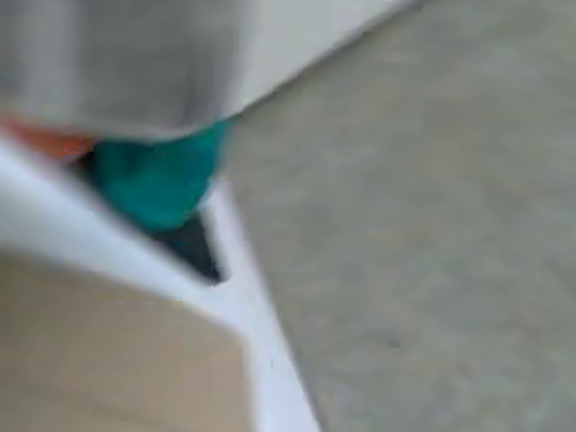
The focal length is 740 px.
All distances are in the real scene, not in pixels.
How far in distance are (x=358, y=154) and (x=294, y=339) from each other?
22.1 centimetres

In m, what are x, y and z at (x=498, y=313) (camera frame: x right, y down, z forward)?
(0.186, 0.087, 0.700)

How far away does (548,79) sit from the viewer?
2.570ft

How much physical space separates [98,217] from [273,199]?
1.262 feet

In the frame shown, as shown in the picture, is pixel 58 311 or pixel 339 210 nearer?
pixel 58 311

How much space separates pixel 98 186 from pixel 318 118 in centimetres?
43.2

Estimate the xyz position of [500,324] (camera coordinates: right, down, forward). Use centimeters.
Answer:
(18.6, 9.7, 69.5)

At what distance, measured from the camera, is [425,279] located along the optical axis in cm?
74.3

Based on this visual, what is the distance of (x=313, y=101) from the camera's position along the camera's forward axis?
2.986 feet

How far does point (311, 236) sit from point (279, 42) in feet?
0.791

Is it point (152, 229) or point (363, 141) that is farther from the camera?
point (363, 141)

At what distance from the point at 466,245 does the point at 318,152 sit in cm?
21.5

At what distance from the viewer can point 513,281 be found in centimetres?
70.6

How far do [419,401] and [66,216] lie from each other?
15.21 inches

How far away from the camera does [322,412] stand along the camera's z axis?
2.386 ft

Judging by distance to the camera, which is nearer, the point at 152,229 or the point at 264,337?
the point at 152,229

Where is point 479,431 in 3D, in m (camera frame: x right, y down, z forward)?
(0.161, 0.183, 0.661)

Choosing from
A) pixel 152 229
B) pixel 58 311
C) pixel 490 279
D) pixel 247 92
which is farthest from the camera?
pixel 247 92

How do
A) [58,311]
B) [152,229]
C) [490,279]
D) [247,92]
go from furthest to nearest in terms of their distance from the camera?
1. [247,92]
2. [490,279]
3. [152,229]
4. [58,311]

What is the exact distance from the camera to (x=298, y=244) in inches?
32.59

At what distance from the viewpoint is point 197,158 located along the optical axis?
545 mm

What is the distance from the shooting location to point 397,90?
2.823 feet

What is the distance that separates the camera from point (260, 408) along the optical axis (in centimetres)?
59.8
